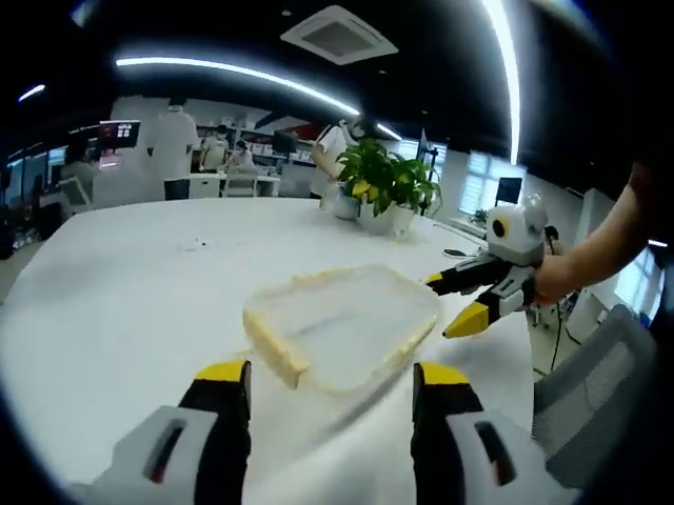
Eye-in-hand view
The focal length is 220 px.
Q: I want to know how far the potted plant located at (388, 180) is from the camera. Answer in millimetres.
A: It's roughly 668 millimetres from the lens.
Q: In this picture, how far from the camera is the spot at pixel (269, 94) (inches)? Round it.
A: The camera is 152 inches from the spot at pixel (269, 94).
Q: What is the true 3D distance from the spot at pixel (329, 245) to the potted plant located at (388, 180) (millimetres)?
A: They're about 320 millimetres apart.
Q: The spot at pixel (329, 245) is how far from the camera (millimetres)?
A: 531 millimetres.
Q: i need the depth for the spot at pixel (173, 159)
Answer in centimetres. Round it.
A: 173 centimetres, roughly.
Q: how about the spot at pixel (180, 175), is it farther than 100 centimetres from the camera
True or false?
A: true
